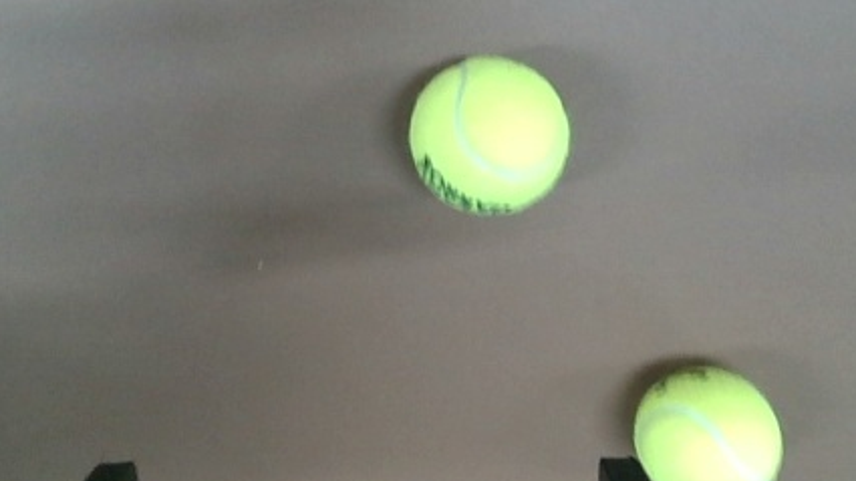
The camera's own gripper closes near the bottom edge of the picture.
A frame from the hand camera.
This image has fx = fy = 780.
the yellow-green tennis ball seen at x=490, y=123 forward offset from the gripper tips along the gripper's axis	15.8 cm
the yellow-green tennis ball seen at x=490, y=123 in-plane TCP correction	Right: 4.0 cm / up: 6.9 cm
